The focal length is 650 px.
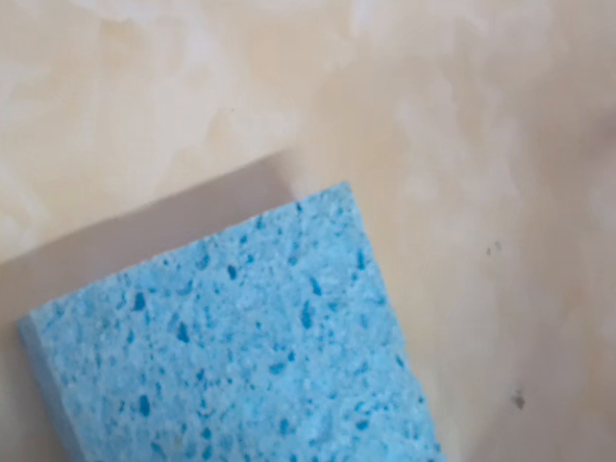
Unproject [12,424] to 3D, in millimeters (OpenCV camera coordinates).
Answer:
(-51, 31, 101)

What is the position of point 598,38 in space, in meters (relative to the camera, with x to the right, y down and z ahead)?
(0.096, -0.061, 0.274)

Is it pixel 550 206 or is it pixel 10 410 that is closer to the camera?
pixel 10 410

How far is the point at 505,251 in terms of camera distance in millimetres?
211

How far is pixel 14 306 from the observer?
0.349ft

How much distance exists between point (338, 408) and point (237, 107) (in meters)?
0.067

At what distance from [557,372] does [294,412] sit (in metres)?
0.117

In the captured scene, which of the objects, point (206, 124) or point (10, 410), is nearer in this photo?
point (10, 410)

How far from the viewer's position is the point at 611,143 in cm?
26.6

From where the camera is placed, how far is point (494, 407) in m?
0.193

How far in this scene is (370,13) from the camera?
7.54 inches

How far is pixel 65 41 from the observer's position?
4.95 inches

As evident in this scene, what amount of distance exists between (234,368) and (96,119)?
0.177 feet

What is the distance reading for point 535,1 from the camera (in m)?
0.250

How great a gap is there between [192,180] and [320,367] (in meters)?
0.046

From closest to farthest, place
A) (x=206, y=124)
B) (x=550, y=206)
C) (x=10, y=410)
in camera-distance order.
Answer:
(x=10, y=410) → (x=206, y=124) → (x=550, y=206)

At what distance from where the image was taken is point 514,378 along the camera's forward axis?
20.2cm

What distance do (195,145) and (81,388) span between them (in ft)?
0.201

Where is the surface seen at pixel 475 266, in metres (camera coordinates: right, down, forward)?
(0.044, 0.011, 0.200)

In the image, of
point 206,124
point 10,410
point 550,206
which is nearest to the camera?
point 10,410

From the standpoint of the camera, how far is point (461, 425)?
0.182 meters
